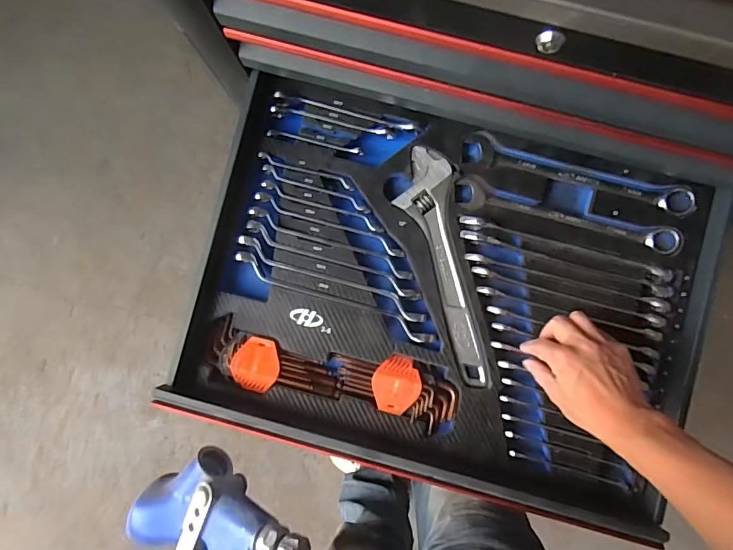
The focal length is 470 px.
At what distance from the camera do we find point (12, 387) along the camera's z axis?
129.9cm

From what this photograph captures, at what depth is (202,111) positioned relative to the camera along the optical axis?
146.4 centimetres

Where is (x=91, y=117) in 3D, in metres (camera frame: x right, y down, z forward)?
(-0.782, -0.450, 1.336)

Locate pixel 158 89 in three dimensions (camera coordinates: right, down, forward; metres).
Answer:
(-0.589, -0.526, 1.329)

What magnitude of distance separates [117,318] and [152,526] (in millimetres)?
1268

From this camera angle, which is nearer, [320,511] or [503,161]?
[503,161]

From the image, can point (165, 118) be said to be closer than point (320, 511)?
No

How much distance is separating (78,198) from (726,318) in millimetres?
1818

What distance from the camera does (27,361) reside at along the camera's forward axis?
1308 mm

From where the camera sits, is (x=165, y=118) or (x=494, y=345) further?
(x=165, y=118)

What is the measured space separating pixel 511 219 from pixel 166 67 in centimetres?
120.5

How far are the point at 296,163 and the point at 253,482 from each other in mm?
996

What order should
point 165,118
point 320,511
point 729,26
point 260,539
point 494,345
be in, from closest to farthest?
point 260,539 < point 729,26 < point 494,345 < point 320,511 < point 165,118

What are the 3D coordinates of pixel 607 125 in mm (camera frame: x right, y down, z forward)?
(233, -145, 453)

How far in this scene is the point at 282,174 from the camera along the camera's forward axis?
0.571 m

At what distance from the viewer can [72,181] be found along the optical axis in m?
1.340

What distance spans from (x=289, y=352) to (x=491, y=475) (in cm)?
28.1

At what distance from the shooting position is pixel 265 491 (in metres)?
1.249

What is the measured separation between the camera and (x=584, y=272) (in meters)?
0.561

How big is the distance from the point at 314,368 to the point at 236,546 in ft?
1.144

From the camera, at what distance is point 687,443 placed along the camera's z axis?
38.4cm

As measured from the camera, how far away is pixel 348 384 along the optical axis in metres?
0.564

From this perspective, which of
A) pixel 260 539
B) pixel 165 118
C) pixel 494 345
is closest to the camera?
pixel 260 539
